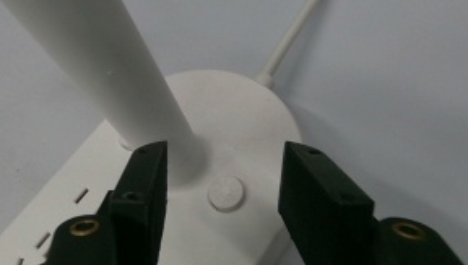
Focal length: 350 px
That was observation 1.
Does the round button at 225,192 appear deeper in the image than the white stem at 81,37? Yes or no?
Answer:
Yes.
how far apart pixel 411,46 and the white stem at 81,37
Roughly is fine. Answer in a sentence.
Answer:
It comes to 7 inches.
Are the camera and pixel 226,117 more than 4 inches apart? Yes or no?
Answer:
Yes.
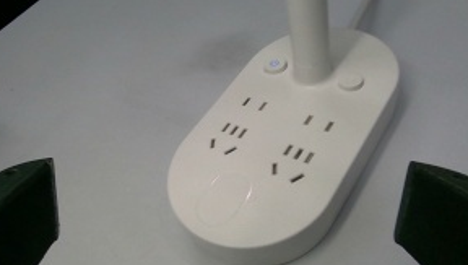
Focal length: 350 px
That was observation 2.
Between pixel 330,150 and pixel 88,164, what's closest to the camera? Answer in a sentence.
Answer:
Pixel 330,150 sits closer.
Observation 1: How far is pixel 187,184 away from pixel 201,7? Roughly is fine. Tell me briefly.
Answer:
Around 6 inches.
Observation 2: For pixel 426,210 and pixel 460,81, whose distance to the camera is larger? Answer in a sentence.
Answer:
Pixel 460,81 is farther.
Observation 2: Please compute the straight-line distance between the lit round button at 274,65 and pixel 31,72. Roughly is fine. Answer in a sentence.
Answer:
My estimate is 12 inches.
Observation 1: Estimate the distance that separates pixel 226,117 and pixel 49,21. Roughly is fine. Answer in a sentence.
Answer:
It comes to 4 inches.
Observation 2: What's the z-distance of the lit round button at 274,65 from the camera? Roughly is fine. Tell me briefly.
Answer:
Somewhere near 10 inches.
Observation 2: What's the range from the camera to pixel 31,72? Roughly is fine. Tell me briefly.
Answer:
About 16 inches.
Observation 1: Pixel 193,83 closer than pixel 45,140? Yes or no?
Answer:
Yes.
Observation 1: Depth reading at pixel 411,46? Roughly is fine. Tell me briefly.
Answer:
About 8 inches from the camera.
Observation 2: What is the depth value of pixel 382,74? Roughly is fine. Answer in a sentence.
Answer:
The camera is 9 inches from pixel 382,74.
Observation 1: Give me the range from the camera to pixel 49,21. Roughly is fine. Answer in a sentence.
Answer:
The depth is 3 inches.
